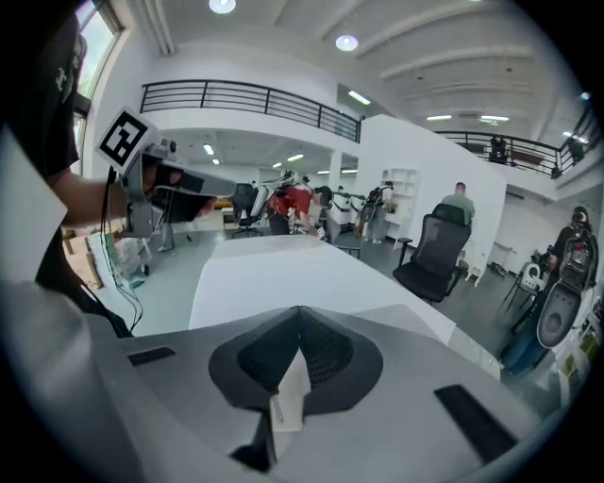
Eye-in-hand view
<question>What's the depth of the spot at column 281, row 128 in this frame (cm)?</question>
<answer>286.6</answer>
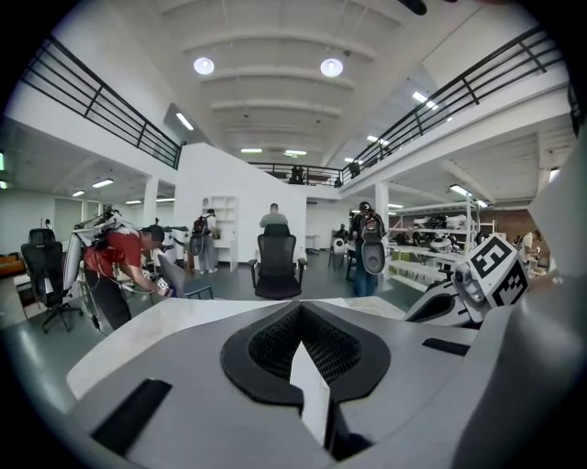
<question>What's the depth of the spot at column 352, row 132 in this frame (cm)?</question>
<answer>433.4</answer>
